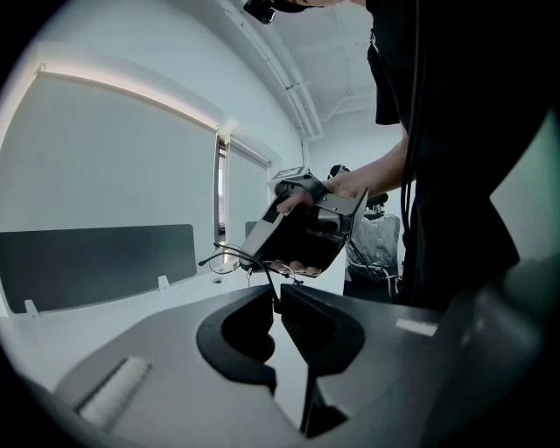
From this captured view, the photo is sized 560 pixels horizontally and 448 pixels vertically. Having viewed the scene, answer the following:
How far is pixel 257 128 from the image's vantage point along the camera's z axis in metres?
1.30

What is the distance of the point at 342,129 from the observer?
285.9 centimetres

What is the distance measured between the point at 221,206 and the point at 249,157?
72.2 cm

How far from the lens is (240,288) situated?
47.1cm

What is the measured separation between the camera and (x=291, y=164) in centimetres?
228.7

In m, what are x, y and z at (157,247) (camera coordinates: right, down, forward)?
(-0.464, 0.097, 0.396)

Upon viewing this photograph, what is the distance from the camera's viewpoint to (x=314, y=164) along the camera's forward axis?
3.23 meters

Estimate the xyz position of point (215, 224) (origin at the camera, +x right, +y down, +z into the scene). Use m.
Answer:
(-0.508, 0.019, 0.996)

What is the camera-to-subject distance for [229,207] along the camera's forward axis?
1154 mm

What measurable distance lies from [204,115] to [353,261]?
1.72 meters

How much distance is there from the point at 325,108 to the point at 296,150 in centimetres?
148.4

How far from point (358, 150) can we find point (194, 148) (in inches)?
133.96

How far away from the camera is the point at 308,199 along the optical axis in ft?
0.59

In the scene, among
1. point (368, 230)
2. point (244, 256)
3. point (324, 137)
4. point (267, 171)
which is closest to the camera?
point (244, 256)

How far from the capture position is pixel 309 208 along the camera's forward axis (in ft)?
0.60

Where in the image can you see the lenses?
(227, 260)

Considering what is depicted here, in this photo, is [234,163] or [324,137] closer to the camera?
[234,163]

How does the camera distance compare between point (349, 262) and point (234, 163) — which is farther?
point (234, 163)

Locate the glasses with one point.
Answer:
(254, 270)
